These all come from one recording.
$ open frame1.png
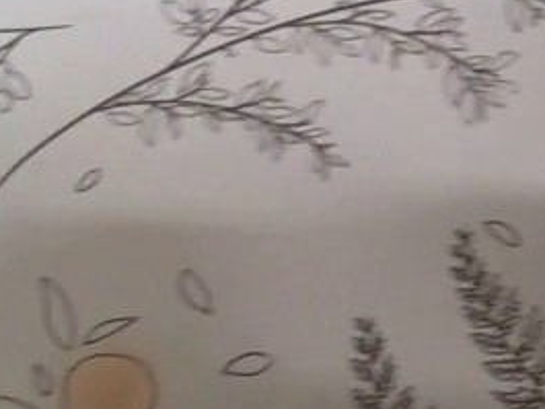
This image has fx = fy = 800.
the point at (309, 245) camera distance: 4.4 in
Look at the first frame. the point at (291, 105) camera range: 4.5 in
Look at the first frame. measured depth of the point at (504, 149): 4.3 in
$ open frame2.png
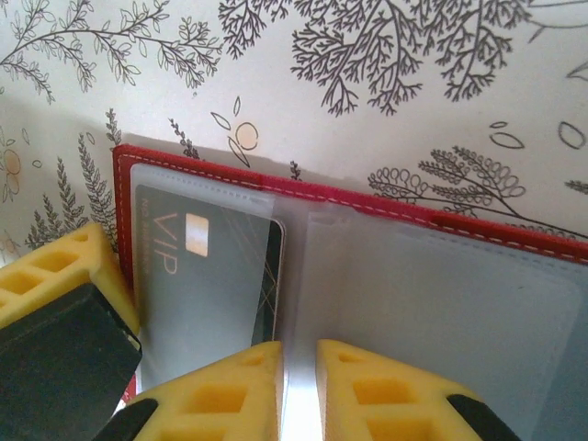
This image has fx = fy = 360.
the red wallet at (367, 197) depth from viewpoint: 3.3 in
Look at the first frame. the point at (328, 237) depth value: 4.3 in
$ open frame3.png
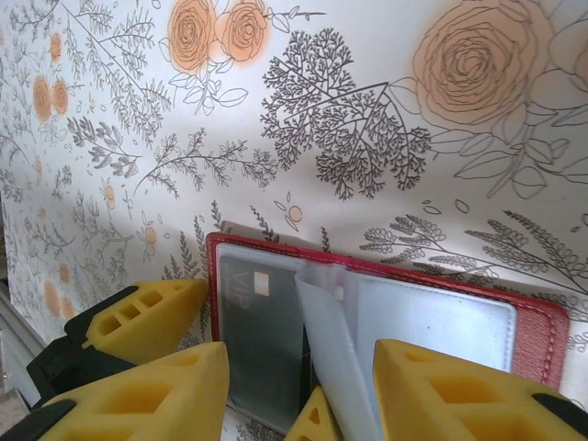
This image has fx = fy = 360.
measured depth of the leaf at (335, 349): 5.8 in
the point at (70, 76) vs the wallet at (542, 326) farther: the point at (70, 76)
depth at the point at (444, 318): 5.0 in
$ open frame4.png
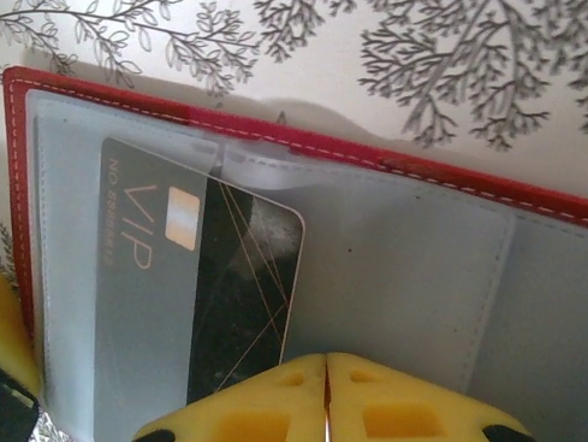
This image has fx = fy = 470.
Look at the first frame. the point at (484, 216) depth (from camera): 4.3 in
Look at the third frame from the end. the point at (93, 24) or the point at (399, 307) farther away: the point at (93, 24)
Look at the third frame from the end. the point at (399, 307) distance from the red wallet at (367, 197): 1.1 in
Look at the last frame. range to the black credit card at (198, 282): 4.2 in
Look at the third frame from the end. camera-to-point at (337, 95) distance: 3.3 in
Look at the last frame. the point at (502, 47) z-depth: 2.8 in
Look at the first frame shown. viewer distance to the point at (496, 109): 4.3 in
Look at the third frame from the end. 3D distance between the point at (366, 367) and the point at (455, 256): 1.2 in
